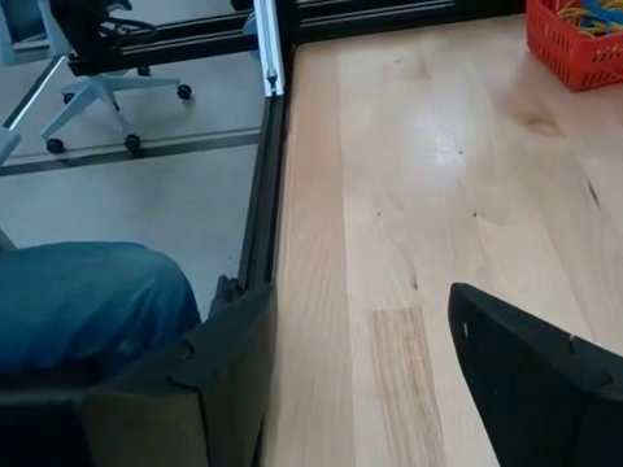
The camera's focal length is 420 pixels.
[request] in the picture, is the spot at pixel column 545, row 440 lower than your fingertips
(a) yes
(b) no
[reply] a
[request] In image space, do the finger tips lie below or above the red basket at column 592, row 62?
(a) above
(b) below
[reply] b
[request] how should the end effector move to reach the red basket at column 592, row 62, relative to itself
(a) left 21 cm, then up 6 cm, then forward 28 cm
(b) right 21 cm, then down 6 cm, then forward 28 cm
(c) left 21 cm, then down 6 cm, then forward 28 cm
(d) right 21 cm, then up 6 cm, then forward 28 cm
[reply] d
